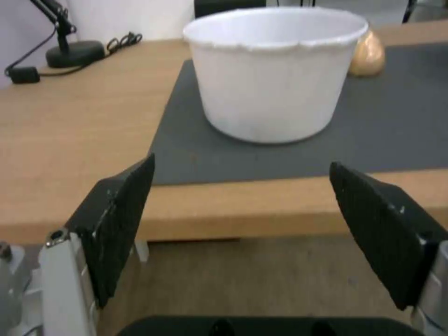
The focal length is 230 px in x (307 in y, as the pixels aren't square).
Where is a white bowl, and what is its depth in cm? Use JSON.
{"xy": [271, 66], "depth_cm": 22.4}
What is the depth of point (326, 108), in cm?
27.3
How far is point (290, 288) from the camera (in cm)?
97.8
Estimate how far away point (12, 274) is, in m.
0.070
